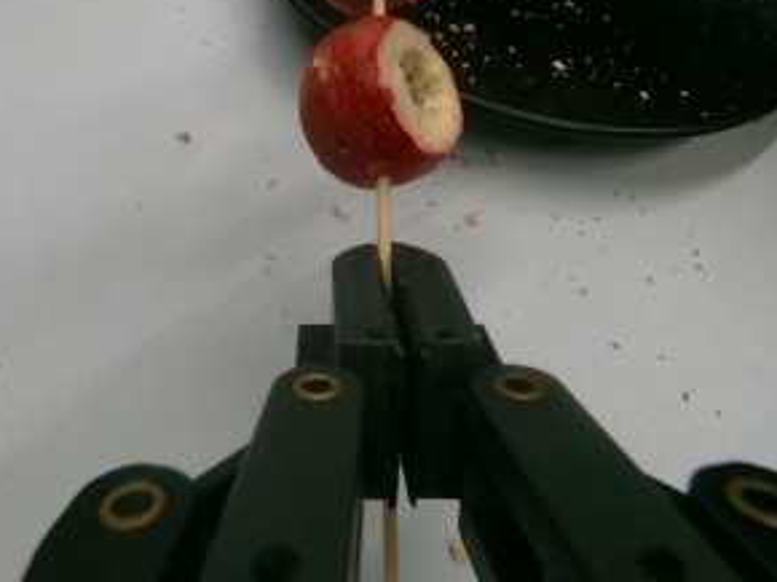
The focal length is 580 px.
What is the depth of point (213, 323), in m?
0.14
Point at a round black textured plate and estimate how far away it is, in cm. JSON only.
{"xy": [639, 38], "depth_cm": 21.7}
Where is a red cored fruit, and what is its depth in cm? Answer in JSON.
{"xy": [381, 108], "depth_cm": 8.3}
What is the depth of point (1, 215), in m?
0.15
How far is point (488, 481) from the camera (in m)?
0.07
